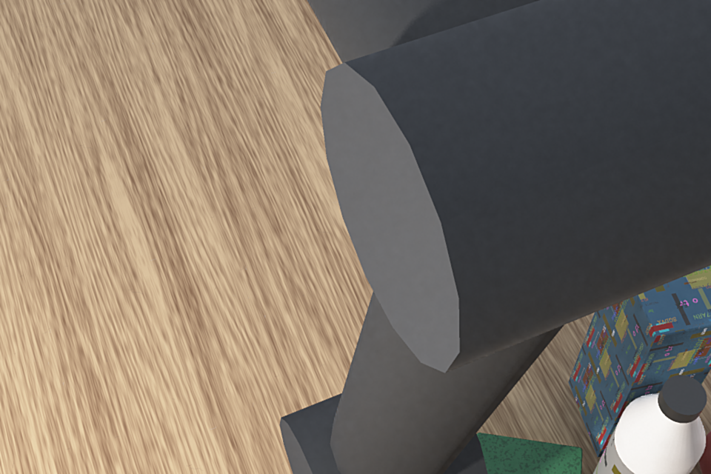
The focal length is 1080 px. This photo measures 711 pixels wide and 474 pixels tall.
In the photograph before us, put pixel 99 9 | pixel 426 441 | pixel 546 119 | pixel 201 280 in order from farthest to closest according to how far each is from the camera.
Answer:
pixel 99 9 > pixel 201 280 > pixel 426 441 > pixel 546 119

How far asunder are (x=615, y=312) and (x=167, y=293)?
1.365 ft

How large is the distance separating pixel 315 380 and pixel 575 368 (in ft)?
0.743

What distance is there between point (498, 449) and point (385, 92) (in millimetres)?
645

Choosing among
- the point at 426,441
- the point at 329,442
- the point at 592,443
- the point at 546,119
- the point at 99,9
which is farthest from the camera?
the point at 99,9

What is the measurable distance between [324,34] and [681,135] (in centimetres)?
93.8

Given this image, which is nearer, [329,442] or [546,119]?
[546,119]

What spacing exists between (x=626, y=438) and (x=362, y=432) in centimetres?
29.8

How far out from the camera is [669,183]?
11.53 inches

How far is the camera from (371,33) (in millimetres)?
354

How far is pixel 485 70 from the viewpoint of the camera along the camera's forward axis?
290 millimetres

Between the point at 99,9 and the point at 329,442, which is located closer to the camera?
the point at 329,442

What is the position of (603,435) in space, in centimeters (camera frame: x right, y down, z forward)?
(20.4, 16.4, 89.0)

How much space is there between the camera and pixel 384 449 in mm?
541

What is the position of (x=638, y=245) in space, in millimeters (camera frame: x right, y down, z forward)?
(78, 2, 298)

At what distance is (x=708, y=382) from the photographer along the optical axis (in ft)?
3.139

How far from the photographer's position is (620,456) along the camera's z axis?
78.8cm

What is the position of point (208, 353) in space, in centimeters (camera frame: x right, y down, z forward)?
(-13.2, 10.5, 96.7)

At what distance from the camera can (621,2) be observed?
1.007 ft

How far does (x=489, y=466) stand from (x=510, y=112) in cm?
63.6

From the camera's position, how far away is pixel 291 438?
679mm

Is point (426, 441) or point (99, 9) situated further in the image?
point (99, 9)

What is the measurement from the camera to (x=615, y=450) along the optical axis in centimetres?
79.4
